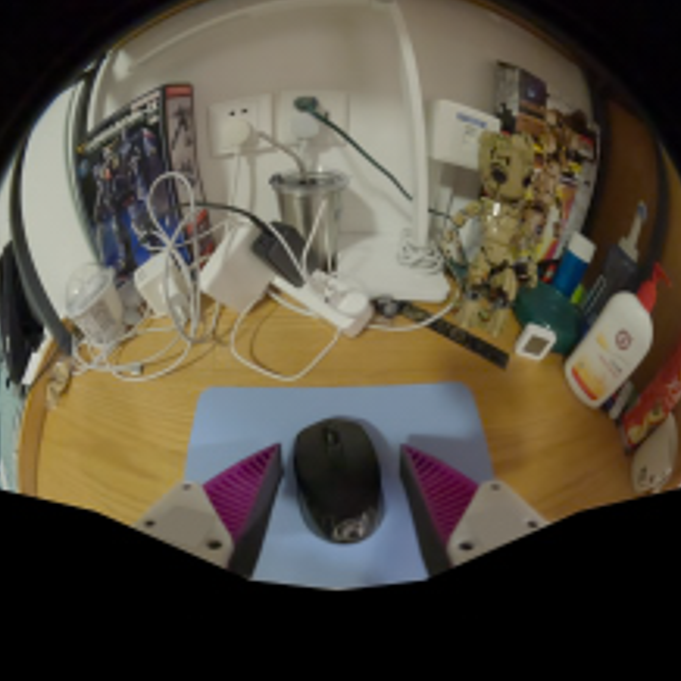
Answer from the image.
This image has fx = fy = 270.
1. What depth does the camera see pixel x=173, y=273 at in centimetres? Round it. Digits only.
29
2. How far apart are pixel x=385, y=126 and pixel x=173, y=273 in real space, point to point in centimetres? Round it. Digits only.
33
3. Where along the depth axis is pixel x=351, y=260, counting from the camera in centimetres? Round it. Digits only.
36
